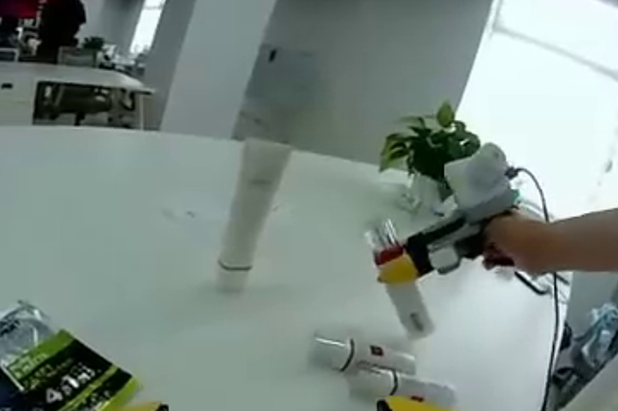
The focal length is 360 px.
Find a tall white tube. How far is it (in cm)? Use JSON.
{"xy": [250, 207], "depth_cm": 39.5}
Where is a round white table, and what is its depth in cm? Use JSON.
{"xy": [45, 245], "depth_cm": 39.8}
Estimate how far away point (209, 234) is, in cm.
55.7
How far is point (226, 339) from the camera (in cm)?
36.0
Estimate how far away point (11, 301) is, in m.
0.295
